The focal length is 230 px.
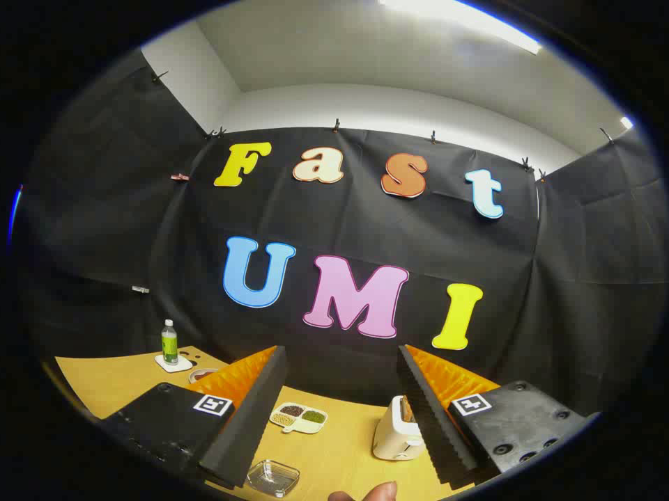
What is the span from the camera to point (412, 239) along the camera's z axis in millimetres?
844

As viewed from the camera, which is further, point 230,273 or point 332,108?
point 332,108

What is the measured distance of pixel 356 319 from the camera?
0.836m

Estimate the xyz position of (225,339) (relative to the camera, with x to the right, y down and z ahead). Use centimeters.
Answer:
(-51.2, 46.7, 89.8)

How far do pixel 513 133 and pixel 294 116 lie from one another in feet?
4.520

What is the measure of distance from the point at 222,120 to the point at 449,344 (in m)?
2.028

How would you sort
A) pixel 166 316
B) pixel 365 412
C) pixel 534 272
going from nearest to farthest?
pixel 365 412, pixel 534 272, pixel 166 316

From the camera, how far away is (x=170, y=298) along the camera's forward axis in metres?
0.964

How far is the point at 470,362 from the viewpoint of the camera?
0.765m

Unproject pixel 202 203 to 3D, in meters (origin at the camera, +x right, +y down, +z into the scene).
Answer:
(-0.666, -0.277, 0.995)

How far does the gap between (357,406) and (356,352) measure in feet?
0.845

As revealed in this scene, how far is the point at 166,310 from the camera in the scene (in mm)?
948

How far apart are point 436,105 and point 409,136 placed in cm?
50.2

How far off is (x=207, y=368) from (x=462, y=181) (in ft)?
4.547

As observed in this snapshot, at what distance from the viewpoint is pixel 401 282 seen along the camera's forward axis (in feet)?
2.724

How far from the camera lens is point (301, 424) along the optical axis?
0.474 m

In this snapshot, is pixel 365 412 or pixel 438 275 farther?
pixel 438 275

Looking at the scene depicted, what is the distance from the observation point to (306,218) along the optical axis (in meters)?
0.893

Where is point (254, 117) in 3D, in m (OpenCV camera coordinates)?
(-0.526, -0.978, 1.165)

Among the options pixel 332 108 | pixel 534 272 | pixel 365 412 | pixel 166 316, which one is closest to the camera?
pixel 365 412

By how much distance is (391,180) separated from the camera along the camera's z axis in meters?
0.870

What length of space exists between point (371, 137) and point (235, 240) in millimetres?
795

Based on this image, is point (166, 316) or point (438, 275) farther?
point (166, 316)
